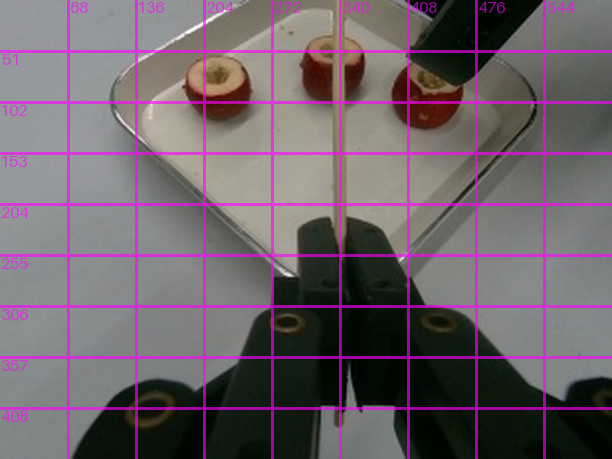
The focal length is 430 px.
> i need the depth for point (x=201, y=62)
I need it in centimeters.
~19.4 cm
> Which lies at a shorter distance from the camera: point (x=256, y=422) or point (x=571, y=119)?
point (x=256, y=422)
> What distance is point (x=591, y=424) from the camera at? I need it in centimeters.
~5.5 cm
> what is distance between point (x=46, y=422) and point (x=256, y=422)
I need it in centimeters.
~12.2 cm
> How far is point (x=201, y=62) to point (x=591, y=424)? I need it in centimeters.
~19.1 cm
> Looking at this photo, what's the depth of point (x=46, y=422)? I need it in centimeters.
~13.6 cm
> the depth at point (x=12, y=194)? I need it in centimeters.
~17.9 cm
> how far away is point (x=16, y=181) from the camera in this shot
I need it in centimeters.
~18.3 cm
